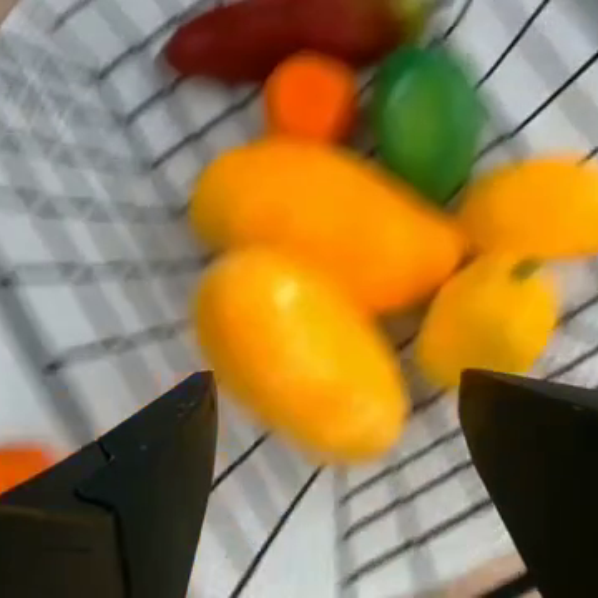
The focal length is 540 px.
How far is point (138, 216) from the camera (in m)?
0.277
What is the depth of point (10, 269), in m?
0.286
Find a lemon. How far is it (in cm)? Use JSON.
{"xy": [490, 316], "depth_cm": 19.5}
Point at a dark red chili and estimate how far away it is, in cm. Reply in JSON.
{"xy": [281, 34], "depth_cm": 24.0}
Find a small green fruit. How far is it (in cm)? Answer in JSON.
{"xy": [429, 115], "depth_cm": 21.2}
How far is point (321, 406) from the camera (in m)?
0.182
